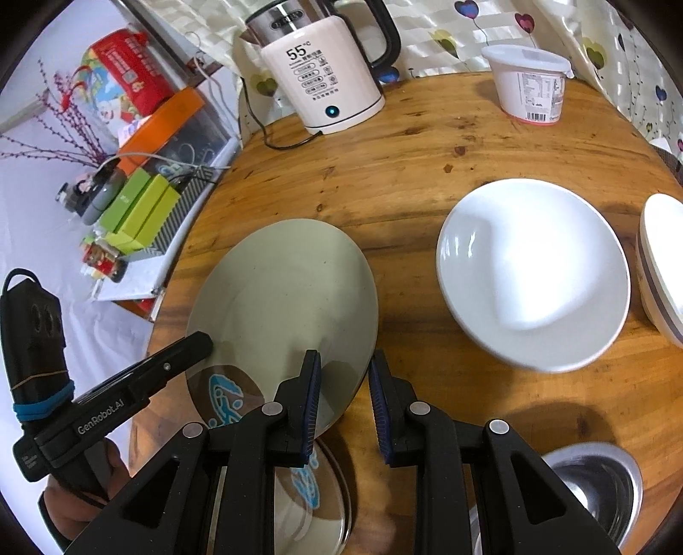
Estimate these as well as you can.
<question>Give the 3D distance separating point (544, 395) and point (500, 150). A rough figure will do.</question>
<answer>Approx. 24 centimetres</answer>
<question>Give the 3D distance separating the patterned plate at pixel (307, 491) and point (519, 399). A rough figure will do.</question>
<answer>Approx. 15 centimetres</answer>
<question>Give the 3D distance separating point (403, 398) and point (133, 258). A rough figure will do.</question>
<answer>Approx. 70 centimetres</answer>
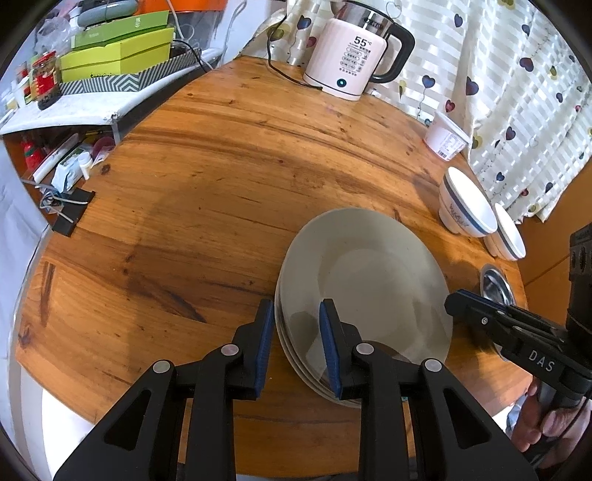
<question>Give the 3D distance separating point (253, 92) and the pink kettle at pixel (352, 56). A rough figure will do.</question>
<answer>Approx. 23 centimetres</answer>
<question>Give the 3D distance separating point (223, 296) and point (197, 340). A rough figure will do.</question>
<answer>Approx. 4 centimetres</answer>
<question>Give the 3D distance separating point (221, 154) and point (489, 266). A rough figure will do.</question>
<answer>Approx. 34 centimetres</answer>
